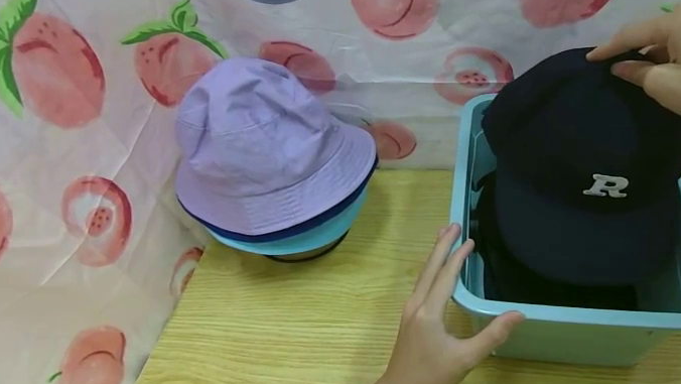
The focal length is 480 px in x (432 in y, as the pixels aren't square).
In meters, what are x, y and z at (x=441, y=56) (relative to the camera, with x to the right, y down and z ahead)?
(0.116, -0.173, 0.540)

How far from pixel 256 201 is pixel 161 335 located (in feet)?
0.80

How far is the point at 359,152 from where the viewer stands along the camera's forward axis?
0.56m

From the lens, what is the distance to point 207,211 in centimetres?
57.8

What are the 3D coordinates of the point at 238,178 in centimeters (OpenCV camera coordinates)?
(-10.1, -1.5, 51.3)

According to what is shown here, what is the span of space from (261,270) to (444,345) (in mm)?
344

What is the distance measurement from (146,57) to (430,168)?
41.4 centimetres

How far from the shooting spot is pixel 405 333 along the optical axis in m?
0.40

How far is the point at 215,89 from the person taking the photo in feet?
1.60

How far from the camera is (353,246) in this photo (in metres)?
0.67

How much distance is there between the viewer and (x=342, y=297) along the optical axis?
0.62 metres

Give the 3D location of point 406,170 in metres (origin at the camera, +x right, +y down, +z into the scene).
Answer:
(0.104, -0.037, 0.752)

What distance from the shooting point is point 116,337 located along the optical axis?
0.57m

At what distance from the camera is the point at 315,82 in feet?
2.02

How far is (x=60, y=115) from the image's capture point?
471 mm

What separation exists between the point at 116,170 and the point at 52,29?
0.16 m

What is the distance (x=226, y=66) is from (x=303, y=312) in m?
0.33
